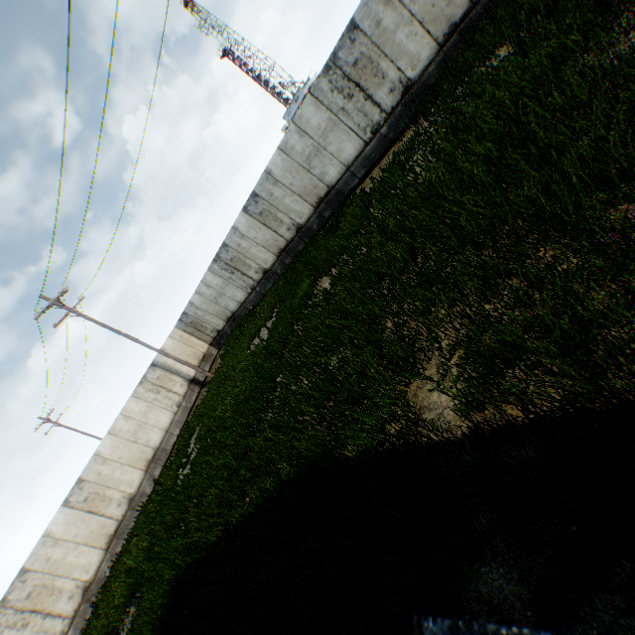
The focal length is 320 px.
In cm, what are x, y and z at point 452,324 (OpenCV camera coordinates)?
(193, 11, 452)

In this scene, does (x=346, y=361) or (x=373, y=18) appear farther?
(x=373, y=18)

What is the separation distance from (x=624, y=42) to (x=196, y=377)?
78.1 feet

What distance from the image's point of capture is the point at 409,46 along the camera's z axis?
1062 centimetres

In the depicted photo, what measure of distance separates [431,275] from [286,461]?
4.35 metres

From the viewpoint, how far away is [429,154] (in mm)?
8570

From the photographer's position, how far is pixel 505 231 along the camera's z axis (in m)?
4.64

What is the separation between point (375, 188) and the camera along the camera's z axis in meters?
11.1

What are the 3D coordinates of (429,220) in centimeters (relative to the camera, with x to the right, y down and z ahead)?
(235, -204, 669)

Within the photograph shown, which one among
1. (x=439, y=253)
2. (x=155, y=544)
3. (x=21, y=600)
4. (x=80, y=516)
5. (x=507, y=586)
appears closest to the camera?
(x=507, y=586)

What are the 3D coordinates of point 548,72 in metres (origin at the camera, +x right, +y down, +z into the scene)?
(3.89, -4.12, 5.35)

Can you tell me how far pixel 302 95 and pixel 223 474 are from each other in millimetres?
79167

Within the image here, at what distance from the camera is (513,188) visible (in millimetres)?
4668

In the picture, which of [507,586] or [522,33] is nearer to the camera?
[507,586]

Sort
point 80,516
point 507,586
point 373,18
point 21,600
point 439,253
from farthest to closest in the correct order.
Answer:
point 80,516 → point 21,600 → point 373,18 → point 439,253 → point 507,586

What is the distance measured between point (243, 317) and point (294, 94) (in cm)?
7452

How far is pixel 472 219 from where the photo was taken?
5.46m

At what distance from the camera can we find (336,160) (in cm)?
1355

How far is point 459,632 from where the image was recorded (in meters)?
2.23

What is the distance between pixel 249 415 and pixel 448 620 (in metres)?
8.08

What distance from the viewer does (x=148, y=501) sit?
53.1 feet

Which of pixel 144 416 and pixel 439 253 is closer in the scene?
pixel 439 253

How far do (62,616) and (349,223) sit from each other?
20.4 meters
